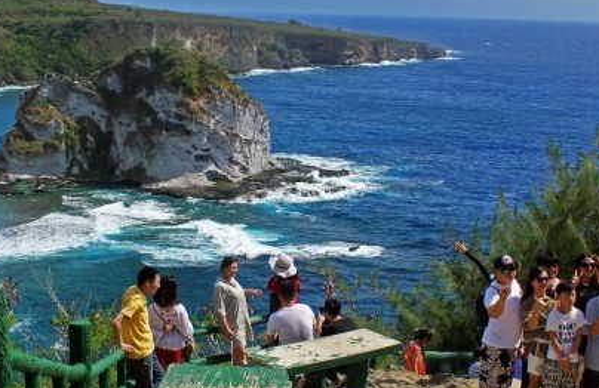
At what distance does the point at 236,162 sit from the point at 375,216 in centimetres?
1488

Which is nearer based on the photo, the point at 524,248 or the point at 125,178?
the point at 524,248

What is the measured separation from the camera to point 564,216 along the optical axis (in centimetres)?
1652

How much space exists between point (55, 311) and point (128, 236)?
1595 centimetres

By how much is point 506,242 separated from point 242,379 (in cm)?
1279

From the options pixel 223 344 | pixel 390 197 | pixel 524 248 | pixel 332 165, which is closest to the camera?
pixel 223 344

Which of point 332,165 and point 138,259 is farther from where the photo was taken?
point 332,165

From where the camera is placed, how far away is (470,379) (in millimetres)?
9811

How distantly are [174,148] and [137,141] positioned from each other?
329cm

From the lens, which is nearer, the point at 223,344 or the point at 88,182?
the point at 223,344

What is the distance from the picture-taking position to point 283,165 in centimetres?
6943

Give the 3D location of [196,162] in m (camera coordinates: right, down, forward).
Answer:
(-7.21, -2.21, 64.63)

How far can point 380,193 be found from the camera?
60.7 m

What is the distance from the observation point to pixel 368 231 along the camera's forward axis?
165 ft

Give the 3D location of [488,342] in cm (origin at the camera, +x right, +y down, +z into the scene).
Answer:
(166, 131, 804)

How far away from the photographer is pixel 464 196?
59047 millimetres

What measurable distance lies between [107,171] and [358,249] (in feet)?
90.4

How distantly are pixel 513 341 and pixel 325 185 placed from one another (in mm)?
55063

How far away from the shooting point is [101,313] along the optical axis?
36.7 feet

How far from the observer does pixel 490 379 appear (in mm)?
8062

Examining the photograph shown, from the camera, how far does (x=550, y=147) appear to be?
19946 mm

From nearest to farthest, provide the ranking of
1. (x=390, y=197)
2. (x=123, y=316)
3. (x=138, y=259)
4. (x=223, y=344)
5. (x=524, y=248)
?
(x=123, y=316) < (x=223, y=344) < (x=524, y=248) < (x=138, y=259) < (x=390, y=197)

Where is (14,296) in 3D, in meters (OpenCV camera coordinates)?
(-3.25, 1.17, 10.41)
